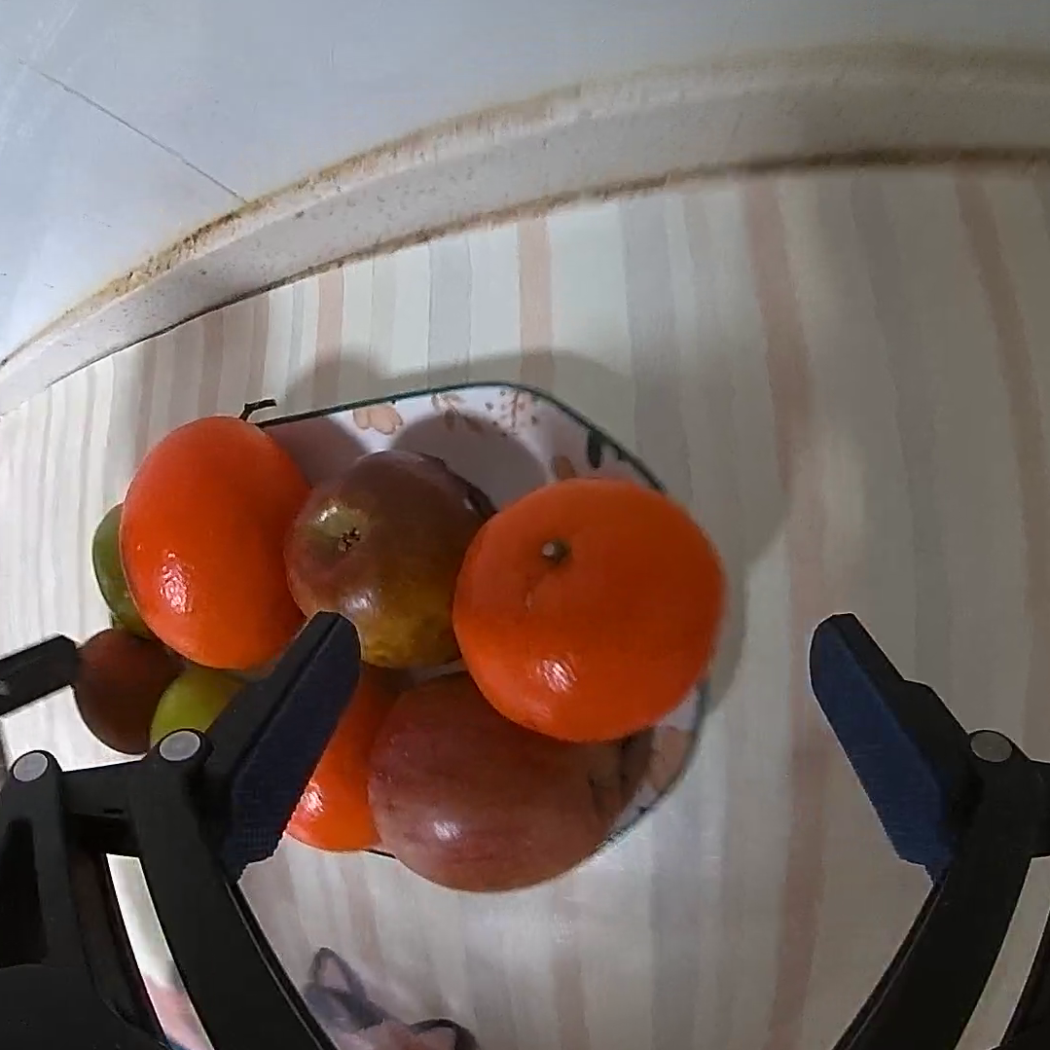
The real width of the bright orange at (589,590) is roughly 5.9 cm.
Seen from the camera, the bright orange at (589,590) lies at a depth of 11.8 cm.
